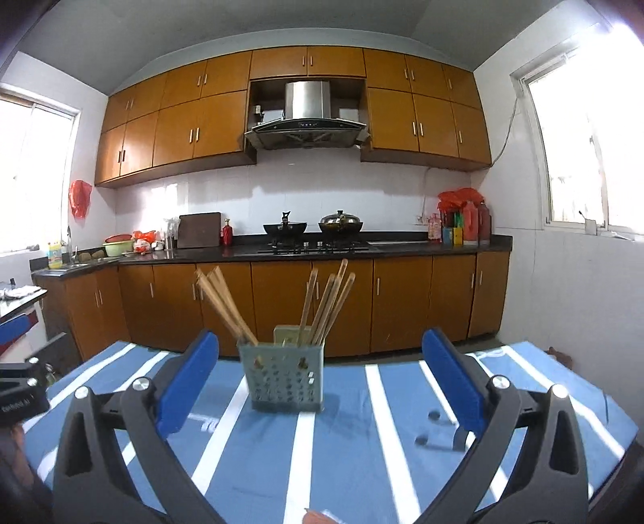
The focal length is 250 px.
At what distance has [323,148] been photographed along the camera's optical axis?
1.97 m

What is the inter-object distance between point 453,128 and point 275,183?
1580mm

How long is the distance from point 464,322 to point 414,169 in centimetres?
138.0

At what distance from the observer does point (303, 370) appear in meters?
0.36

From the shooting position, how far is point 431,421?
12.88 inches

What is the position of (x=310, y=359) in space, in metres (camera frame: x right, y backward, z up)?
(-0.017, -0.357, -0.147)

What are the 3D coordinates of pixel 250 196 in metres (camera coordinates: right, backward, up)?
(-0.600, -1.998, 0.563)

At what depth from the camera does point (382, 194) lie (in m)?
2.04

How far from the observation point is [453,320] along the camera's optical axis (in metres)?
1.62

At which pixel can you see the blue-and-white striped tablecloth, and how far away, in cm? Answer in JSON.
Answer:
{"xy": [345, 452], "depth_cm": 28.5}

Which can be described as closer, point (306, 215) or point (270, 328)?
point (270, 328)

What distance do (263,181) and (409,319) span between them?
1.58m

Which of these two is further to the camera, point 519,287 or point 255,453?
point 519,287

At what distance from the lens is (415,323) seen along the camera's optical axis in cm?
161.1

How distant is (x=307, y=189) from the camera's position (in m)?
2.01

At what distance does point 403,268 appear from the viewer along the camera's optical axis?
154.6cm

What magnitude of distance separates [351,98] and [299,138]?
0.73m

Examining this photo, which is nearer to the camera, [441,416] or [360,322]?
[441,416]
